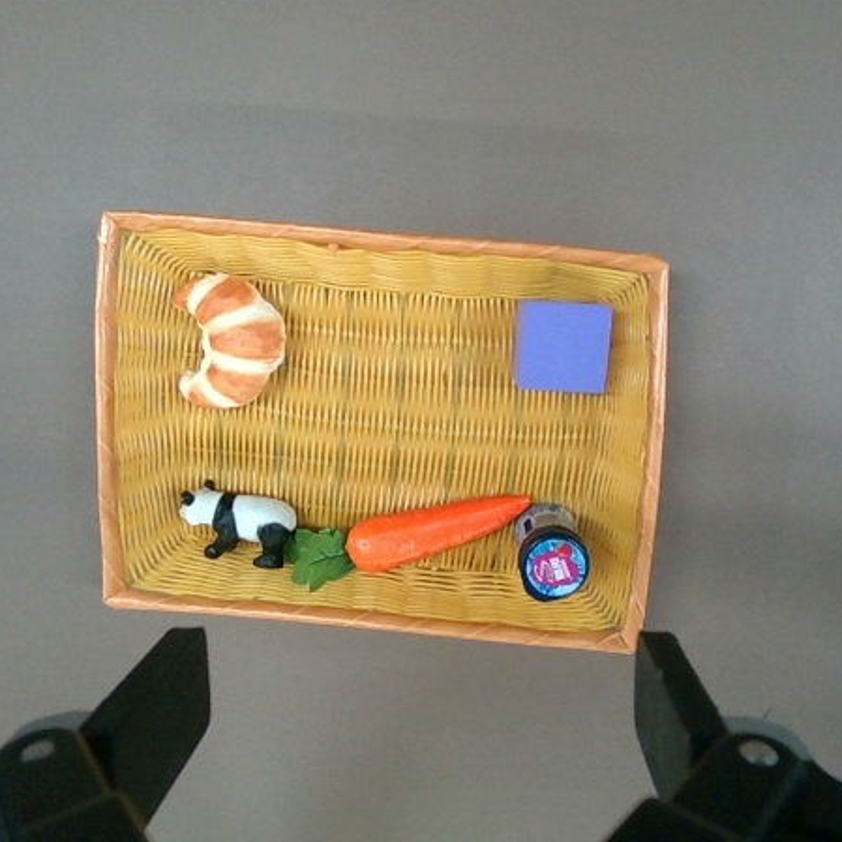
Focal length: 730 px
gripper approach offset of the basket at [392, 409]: 16 inches
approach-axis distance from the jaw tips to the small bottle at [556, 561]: 13 inches
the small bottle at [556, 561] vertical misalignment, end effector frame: 3 inches down
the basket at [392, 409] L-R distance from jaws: 2 inches to the left
